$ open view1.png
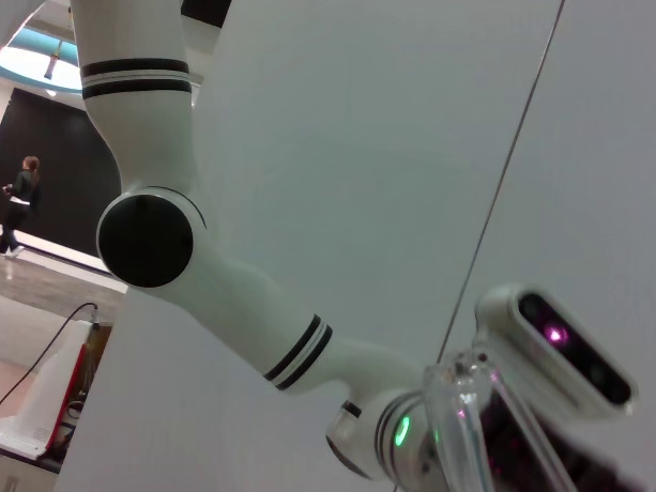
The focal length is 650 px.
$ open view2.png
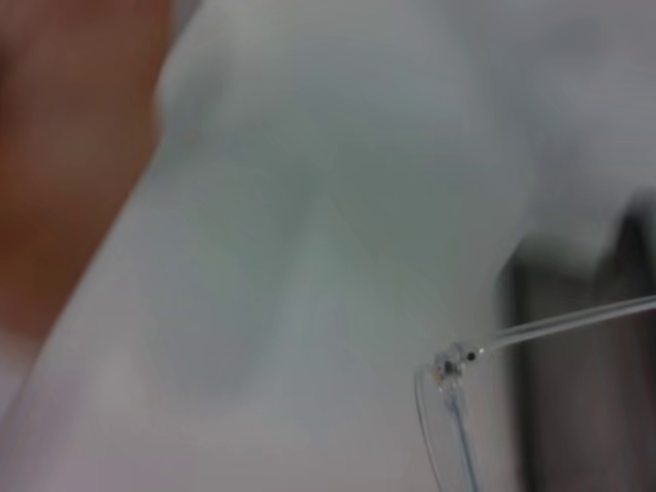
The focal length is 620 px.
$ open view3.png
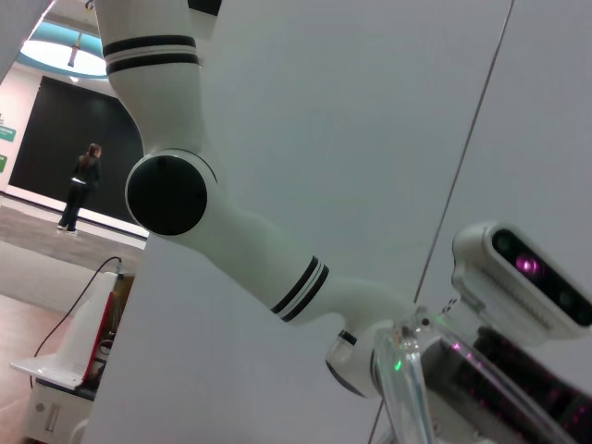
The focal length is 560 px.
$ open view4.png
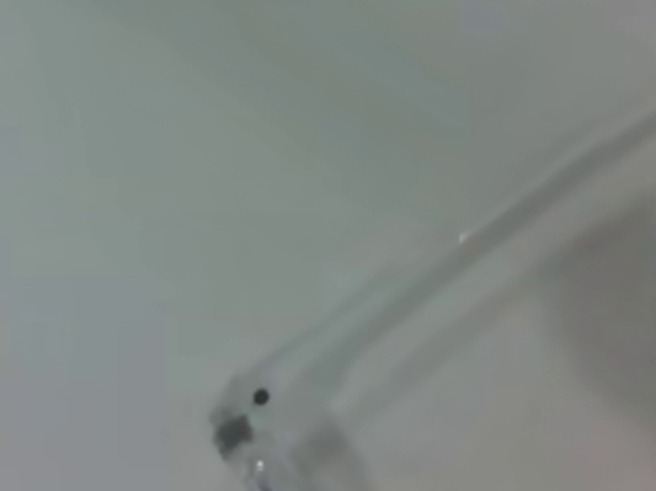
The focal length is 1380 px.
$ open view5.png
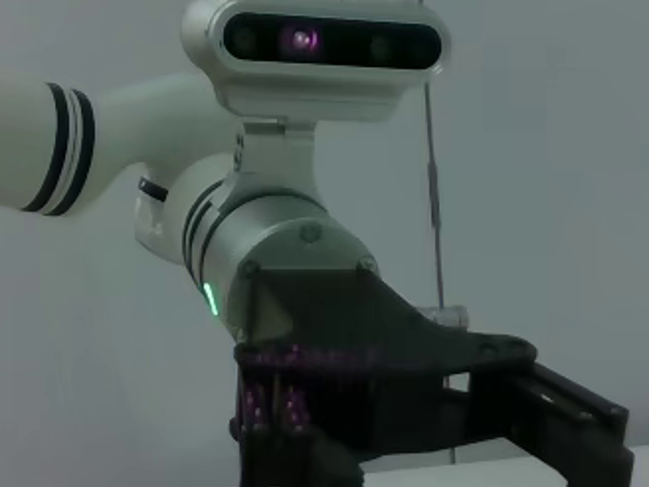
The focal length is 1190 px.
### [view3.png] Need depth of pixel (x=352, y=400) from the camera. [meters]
0.789 m.

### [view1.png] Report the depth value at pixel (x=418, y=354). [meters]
0.780 m.

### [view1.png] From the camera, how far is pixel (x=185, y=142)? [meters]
0.461 m.

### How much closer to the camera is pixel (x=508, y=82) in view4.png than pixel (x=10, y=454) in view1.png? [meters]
1.914 m.

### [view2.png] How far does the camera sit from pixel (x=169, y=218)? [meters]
0.376 m.

